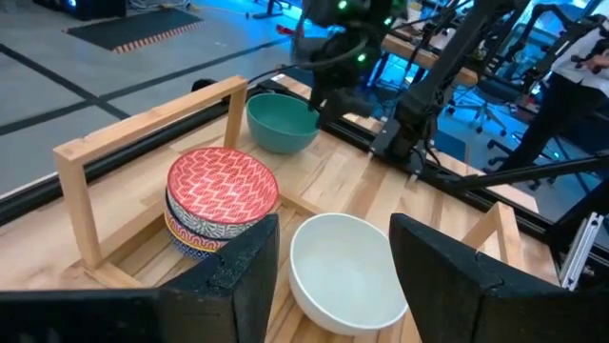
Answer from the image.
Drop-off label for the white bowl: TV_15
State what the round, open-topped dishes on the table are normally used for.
Holding or serving food
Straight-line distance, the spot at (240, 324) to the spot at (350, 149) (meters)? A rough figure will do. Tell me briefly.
Somewhere around 0.67 m.
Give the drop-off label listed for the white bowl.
The drop-off label for the white bowl is TV_15.
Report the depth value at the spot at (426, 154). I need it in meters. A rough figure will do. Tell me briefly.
0.73 m.
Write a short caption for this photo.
Robot workspace with bowls on a wooden table
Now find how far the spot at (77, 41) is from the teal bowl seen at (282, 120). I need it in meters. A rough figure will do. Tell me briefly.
roughly 2.74 m
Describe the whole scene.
Two dark gripper fingers reach over a wooden tabletop where a white bowl, a stack of patterned bowls and a teal bowl sit around wooden frames. A dark robot arm or gripper is near the teal bowl. Behind the table are a grey floor with a dark mat, office chairs and a person standing at the right.
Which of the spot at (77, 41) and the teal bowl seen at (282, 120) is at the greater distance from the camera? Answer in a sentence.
That would be the spot at (77, 41).
